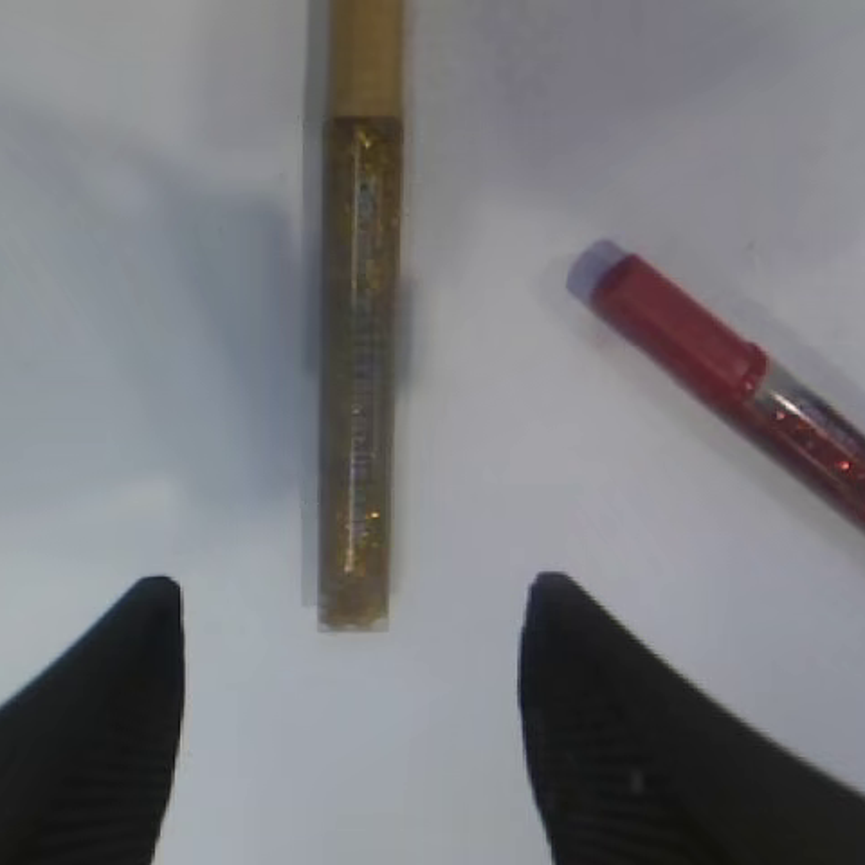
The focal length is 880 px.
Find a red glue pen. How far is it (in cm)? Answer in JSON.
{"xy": [723, 368], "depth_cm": 16.1}
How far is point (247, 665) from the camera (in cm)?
18.4
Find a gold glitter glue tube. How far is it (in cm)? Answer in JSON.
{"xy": [366, 44], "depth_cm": 14.4}
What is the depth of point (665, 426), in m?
0.17
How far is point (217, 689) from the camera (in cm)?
18.5
